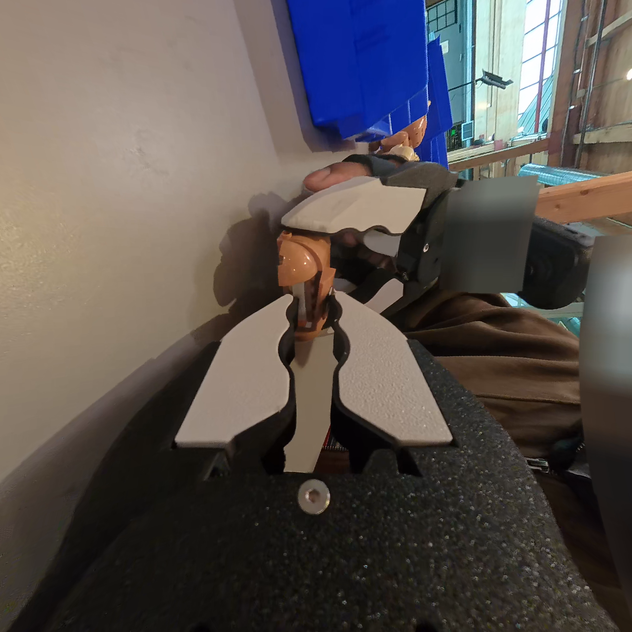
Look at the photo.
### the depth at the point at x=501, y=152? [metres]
It's about 4.567 metres away.

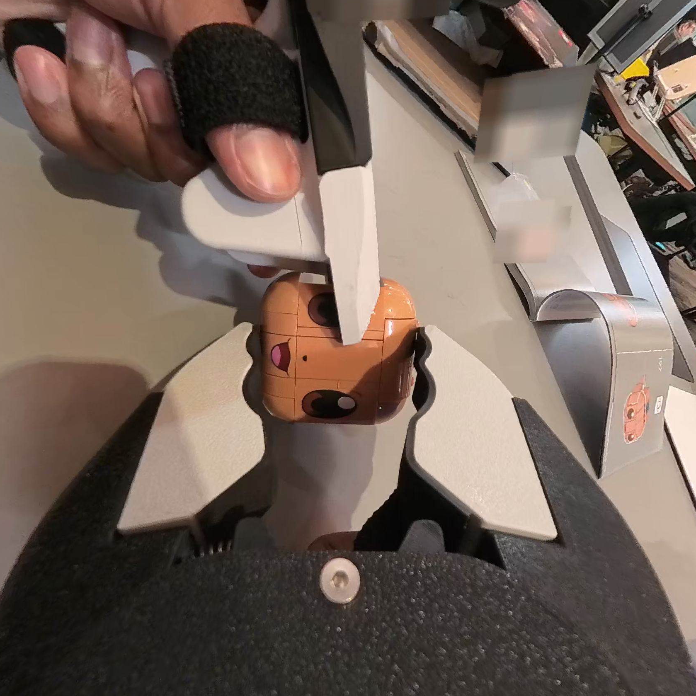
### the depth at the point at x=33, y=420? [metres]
It's about 0.112 metres away.

